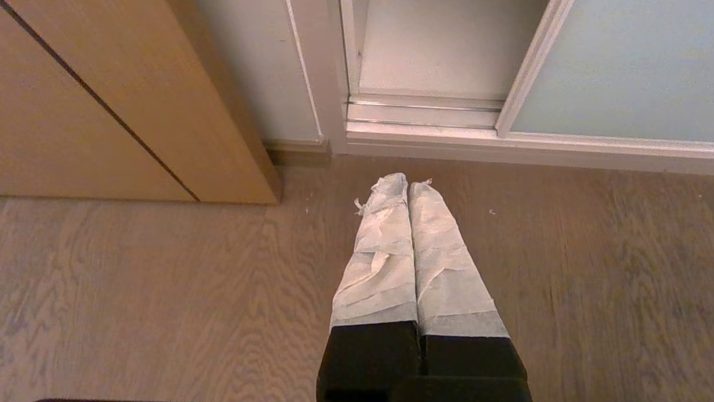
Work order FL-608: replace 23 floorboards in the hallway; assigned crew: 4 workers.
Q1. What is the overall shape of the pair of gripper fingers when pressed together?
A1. A tapered wedge

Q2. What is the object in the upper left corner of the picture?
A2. A wooden cabinet

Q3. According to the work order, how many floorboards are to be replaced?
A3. The work order specifies that 23 floorboards are to be replaced.

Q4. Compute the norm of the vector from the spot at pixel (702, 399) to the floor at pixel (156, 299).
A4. 36.8 in

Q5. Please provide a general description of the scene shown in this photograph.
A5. The view looks down on a brown wood-grain floor, with a wooden furnishing on the left and a pale-framed doorway with a frosted panel at the top. Two gripper fingers wrapped in whitish tape extend from black bases at the bottom toward the doorway. The floor is mostly clear, apart from a few tiny specks.

